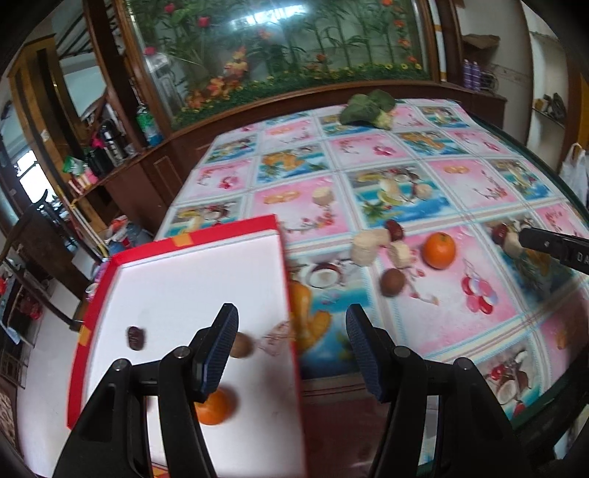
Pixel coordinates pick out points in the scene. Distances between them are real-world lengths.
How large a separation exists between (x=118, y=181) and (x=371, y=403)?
1715mm

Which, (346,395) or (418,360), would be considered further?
(346,395)

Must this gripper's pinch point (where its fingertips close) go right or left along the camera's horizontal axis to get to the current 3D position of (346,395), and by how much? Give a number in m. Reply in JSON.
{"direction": "right", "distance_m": 0.040}

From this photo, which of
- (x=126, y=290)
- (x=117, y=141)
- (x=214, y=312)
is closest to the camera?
(x=214, y=312)

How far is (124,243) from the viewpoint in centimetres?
135.8

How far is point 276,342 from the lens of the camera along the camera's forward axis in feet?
0.50

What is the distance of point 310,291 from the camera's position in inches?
8.22

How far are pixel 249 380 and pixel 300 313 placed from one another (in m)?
0.07

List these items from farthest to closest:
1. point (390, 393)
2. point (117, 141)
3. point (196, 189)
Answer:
point (117, 141) → point (196, 189) → point (390, 393)

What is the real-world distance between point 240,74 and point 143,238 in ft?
4.17

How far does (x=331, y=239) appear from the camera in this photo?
24.8cm

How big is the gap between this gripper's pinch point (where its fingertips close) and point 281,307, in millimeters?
71

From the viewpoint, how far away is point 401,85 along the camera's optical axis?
0.98m

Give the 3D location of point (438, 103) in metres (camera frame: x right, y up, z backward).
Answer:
(0.437, 0.432, -0.466)

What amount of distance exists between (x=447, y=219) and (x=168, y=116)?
61.62 inches

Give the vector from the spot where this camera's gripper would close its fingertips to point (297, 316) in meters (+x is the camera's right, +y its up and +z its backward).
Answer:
(0.005, -0.025, -0.063)

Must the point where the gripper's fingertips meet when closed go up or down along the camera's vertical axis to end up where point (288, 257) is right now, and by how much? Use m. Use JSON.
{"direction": "up", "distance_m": 0.026}

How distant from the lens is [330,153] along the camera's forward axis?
389mm

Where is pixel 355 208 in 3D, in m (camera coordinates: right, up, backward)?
(0.079, 0.050, -0.272)

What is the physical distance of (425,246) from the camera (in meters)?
0.19

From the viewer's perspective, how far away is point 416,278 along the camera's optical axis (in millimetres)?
188

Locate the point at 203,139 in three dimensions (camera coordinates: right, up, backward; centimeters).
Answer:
(-54.8, 67.9, -121.4)

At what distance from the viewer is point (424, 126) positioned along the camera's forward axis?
417 millimetres

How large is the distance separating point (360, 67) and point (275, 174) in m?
1.23

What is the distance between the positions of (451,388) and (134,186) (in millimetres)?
1685

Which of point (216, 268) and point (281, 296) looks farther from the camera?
point (216, 268)

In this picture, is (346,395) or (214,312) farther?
(214,312)
